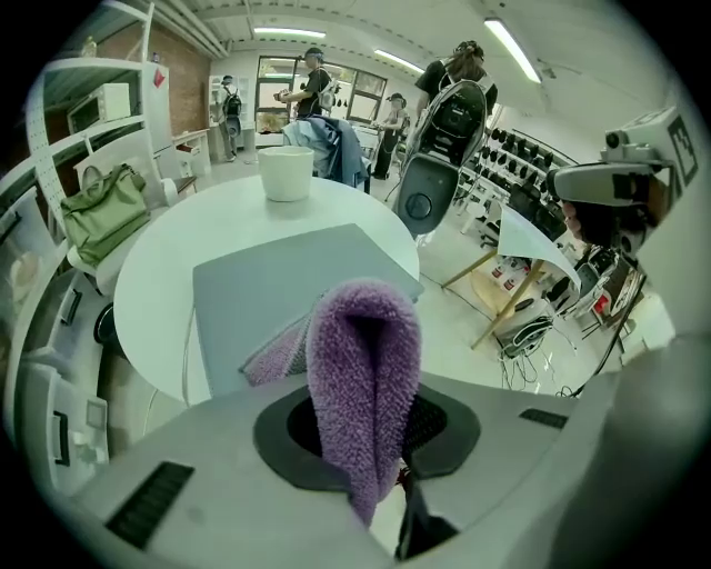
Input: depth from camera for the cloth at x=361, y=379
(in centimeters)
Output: 5.3 centimeters.
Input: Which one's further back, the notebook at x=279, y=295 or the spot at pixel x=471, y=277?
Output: The spot at pixel x=471, y=277.
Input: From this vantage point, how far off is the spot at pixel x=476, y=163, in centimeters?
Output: 267.2 centimeters.
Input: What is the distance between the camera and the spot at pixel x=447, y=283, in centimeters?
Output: 121.5 centimeters.
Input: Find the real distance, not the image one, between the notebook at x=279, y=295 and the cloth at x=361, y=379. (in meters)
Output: 0.121 meters.
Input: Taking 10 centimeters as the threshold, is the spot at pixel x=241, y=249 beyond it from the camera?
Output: Yes.
